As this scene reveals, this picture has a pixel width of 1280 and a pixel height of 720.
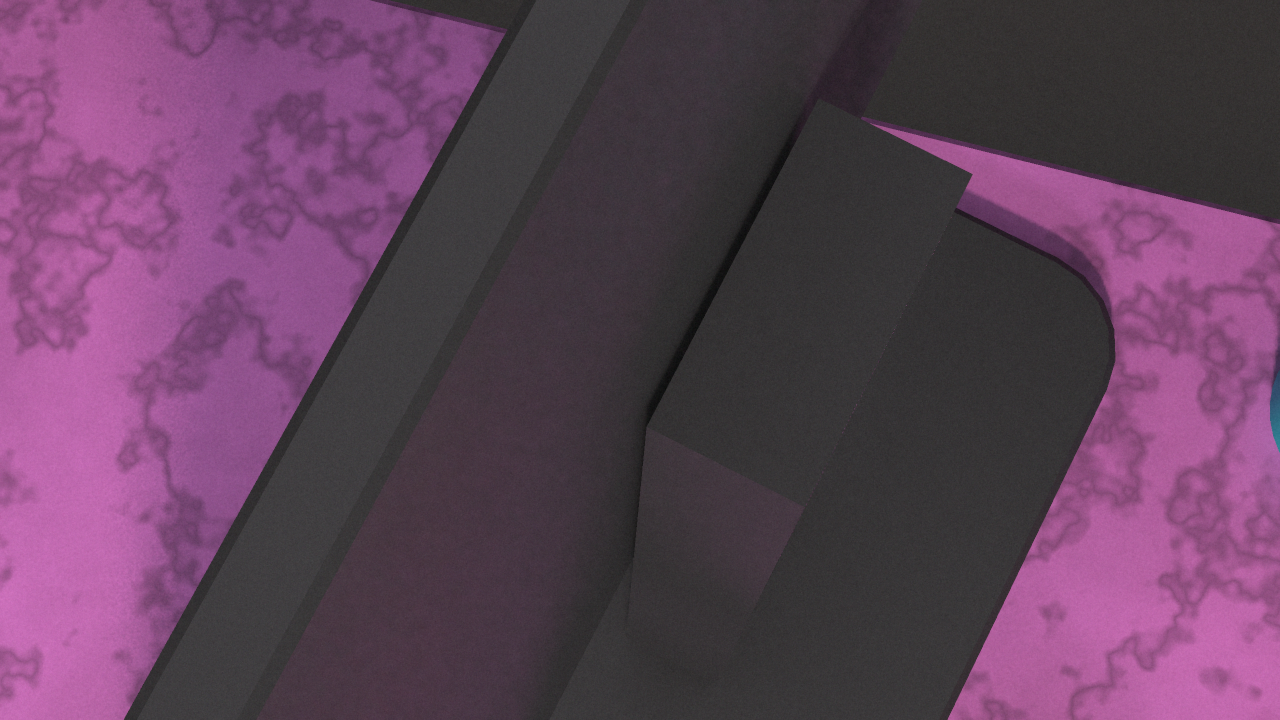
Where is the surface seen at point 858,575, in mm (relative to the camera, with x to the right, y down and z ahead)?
(54, 53, 623)

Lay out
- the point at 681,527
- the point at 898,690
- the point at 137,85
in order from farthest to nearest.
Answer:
1. the point at 137,85
2. the point at 898,690
3. the point at 681,527

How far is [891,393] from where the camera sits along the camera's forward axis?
2.078 ft

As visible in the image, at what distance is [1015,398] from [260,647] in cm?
47.8

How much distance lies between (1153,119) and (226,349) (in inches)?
22.38

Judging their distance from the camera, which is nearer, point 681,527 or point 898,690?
point 681,527

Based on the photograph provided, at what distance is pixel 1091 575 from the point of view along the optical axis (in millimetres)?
634

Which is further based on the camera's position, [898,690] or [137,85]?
[137,85]

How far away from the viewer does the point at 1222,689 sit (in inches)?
24.74

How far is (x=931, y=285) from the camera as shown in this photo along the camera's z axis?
0.640 m

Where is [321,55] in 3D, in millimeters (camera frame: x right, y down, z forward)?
(-84, -80, 661)

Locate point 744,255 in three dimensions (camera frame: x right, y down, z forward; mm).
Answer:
(15, -15, 361)

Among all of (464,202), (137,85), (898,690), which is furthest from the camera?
(137,85)

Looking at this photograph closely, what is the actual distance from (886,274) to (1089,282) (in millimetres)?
301

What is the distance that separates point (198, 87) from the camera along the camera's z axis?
65.8 cm

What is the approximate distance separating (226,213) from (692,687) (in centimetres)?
17.2

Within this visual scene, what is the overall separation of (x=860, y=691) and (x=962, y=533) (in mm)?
47

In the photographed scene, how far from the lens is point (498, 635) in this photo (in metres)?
0.310

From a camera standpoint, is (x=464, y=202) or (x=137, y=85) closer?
(x=464, y=202)

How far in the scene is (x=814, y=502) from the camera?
2.057ft

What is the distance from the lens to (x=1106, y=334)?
638 mm

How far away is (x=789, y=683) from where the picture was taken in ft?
2.024
